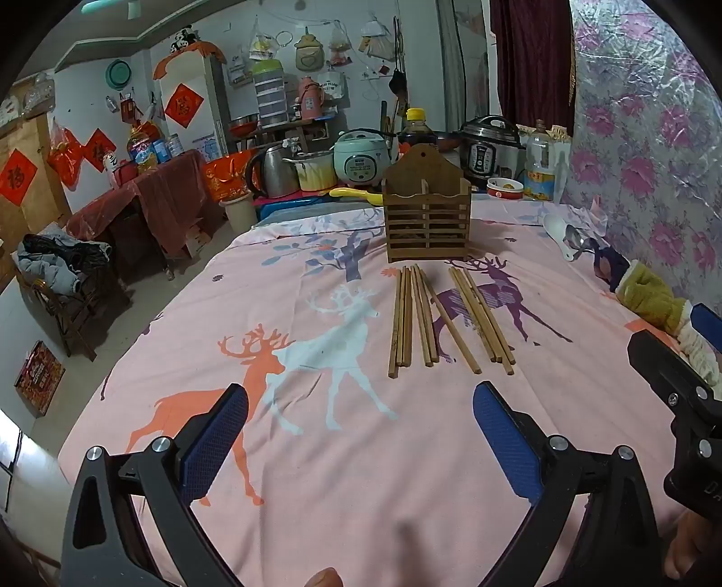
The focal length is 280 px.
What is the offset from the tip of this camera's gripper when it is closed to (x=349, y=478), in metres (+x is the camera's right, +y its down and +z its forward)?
(-0.010, 0.098, 0.055)

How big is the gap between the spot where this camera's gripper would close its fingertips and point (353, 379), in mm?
143

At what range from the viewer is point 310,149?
193.5cm

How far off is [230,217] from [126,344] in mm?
1200

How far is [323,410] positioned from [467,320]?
0.203 metres

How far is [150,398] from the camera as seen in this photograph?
0.247 meters

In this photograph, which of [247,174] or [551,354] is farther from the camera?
[247,174]

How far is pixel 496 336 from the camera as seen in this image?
0.292m

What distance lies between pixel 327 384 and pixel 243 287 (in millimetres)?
269

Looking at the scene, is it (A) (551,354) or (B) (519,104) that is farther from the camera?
(B) (519,104)

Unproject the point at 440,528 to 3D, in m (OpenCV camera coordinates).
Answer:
(0.055, 0.156, 0.144)

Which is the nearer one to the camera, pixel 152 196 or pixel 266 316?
pixel 266 316

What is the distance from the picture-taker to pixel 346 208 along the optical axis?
82.5cm

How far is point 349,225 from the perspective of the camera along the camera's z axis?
0.631m

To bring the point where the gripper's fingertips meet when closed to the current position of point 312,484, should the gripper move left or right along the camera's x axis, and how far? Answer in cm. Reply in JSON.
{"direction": "left", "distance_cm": 3.9}

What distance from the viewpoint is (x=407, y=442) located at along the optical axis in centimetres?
20.8

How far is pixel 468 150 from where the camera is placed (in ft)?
2.848

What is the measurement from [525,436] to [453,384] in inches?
7.51

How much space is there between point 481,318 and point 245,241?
1.894ft

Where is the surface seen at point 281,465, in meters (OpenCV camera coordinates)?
(-0.067, 0.130, 0.196)

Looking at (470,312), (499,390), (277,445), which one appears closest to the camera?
(277,445)

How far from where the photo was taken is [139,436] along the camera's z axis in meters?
0.202

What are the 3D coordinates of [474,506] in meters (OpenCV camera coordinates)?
(0.083, 0.146, 0.153)

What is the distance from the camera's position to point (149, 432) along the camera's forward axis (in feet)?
0.680

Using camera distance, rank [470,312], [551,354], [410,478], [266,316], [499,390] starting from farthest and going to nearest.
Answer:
[266,316]
[470,312]
[551,354]
[499,390]
[410,478]

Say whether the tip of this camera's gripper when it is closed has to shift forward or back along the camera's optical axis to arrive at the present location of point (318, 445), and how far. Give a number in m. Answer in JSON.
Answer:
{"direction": "forward", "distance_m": 0.081}

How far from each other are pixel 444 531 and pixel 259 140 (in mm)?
2557
